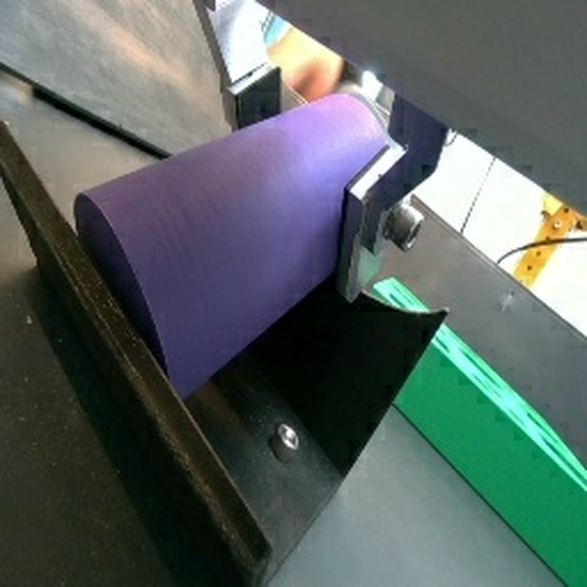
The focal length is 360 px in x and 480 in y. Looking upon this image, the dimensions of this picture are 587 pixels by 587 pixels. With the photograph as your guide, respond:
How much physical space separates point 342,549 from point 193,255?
0.328ft

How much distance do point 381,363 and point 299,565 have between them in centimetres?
6.5

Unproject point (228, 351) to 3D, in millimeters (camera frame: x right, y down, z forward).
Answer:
(-17, 13, 103)

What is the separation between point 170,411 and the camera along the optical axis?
76mm

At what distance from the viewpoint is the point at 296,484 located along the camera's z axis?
0.427 feet

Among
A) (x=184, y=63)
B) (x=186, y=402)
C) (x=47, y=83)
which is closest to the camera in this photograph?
(x=186, y=402)

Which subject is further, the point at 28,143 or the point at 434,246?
the point at 434,246

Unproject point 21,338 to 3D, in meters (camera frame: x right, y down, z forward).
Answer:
(-0.081, 0.010, 0.108)

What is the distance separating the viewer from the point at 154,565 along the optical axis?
0.086m

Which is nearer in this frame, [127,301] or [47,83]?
[127,301]

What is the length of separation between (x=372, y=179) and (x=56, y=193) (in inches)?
6.36

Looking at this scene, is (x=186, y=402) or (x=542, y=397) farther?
(x=542, y=397)

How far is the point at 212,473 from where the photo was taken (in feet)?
0.225

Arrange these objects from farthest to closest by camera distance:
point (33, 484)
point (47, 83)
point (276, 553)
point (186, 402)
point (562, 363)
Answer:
1. point (562, 363)
2. point (47, 83)
3. point (186, 402)
4. point (276, 553)
5. point (33, 484)

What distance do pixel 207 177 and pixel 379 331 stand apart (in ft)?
0.279

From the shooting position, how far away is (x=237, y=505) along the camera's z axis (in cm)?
6.5

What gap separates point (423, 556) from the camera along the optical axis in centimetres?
16.3

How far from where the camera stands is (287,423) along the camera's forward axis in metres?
0.154

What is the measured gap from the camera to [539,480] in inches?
9.99

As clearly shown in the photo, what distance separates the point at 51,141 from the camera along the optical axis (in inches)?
8.84

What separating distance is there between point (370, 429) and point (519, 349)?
44.6 centimetres

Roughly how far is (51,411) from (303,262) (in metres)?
0.078

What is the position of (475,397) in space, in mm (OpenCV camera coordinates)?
(142, 59, 267)
